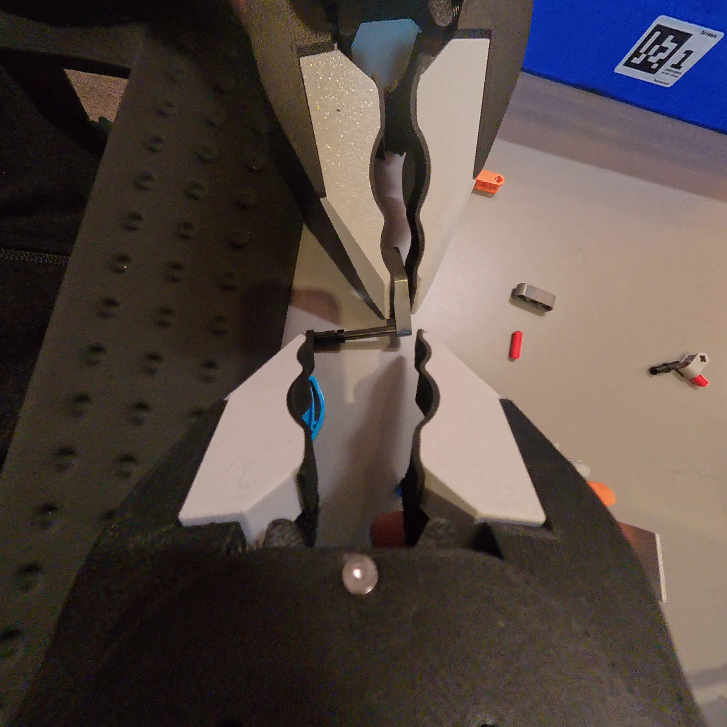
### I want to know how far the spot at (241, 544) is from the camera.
6.1 centimetres

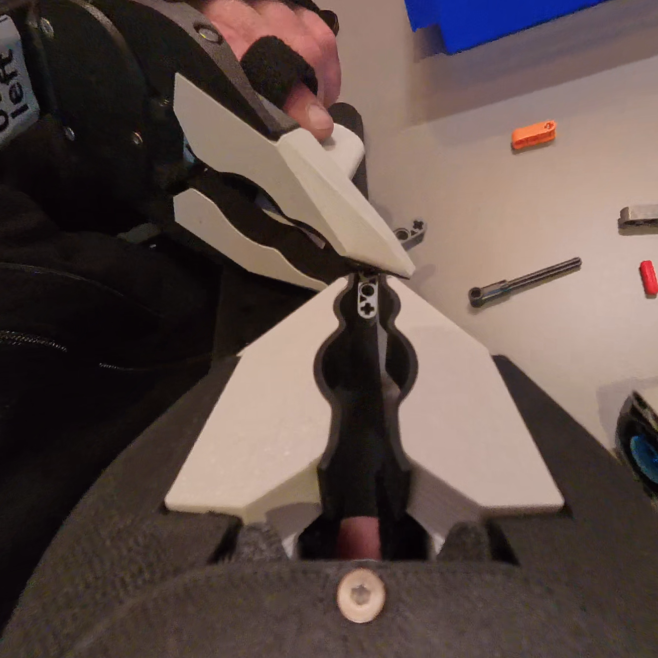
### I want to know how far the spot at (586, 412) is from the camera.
16.2 centimetres

